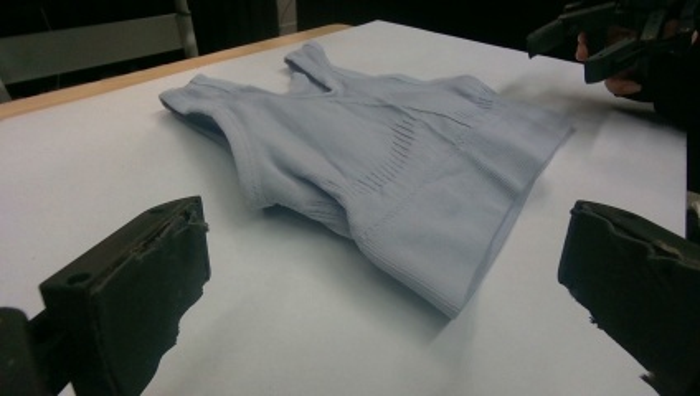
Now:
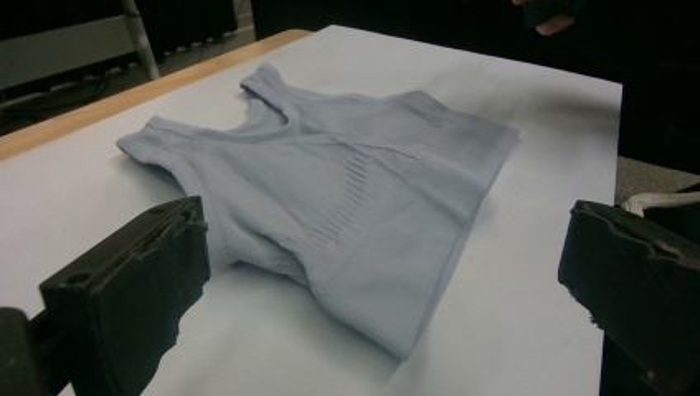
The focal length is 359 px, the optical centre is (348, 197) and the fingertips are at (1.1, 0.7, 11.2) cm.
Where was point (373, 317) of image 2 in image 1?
[420, 268]
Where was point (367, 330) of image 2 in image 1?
[413, 281]
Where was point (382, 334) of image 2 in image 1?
[430, 285]
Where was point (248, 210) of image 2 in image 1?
[289, 152]
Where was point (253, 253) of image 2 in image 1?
[291, 195]
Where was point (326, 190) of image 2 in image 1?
[370, 146]
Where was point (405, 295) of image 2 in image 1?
[454, 254]
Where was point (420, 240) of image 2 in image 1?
[470, 205]
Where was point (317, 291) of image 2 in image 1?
[359, 235]
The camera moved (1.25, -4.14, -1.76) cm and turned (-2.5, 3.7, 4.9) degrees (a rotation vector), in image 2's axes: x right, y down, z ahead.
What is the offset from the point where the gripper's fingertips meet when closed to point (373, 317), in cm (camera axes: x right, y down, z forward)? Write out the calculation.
In image 1: (420, 268)
Lens distortion: small
Without the rotation = (420, 268) rotated by (2.5, -3.7, -4.9) degrees = (401, 246)
Disparity in y = 246 − 317 = -71 px
Pixels from centre = 246 − 197 = 49 px
Depth = (focal length × move down − pixels from centre × move ahead) ÷ disparity = (359 × (-4.14) − 49 × (-1.76)) ÷ (-71) = (-1486.26 − (-86.24)) ÷ (-71) = -1400.02 ÷ (-71) = 19.7 cm
Right of the camera = (x − centre x) × depth ÷ focal length = (373 − 348) × 19.7 ÷ 359 = 1.4 cm
Down from the camera = (y − centre y) × depth ÷ focal length = (317 − 197) × 19.7 ÷ 359 = 6.6 cm
Offset = (right, down, depth) − fingertips = (1.4, 6.6, 19.7) − (1.1, 0.7, 11.2) = (0.3, 5.9, 8.5) cm
If I closed now, would that point be between the fingertips? no
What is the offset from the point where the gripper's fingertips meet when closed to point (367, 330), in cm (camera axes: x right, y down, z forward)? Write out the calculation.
In image 1: (413, 281)
Lens distortion: small
Without the rotation = (413, 281) rotated by (2.5, -3.7, -4.9) degrees = (395, 259)
Disparity in y = 259 − 330 = -71 px
Pixels from centre = 259 − 197 = 62 px
Depth = (focal length × move down − pixels from centre × move ahead) ÷ disparity = (359 × (-4.14) − 62 × (-1.76)) ÷ (-71) = (-1486.26 − (-109.12)) ÷ (-71) = -1377.14 ÷ (-71) = 19.4 cm
Right of the camera = (x − centre x) × depth ÷ focal length = (367 − 348) × 19.4 ÷ 359 = 1.0 cm
Down from the camera = (y − centre y) × depth ÷ focal length = (330 − 197) × 19.4 ÷ 359 = 7.2 cm
Offset = (right, down, depth) − fingertips = (1.0, 7.2, 19.4) − (1.1, 0.7, 11.2) = (-0.1, 6.5, 8.2) cm
If I closed now, would that point be between the fingertips? no
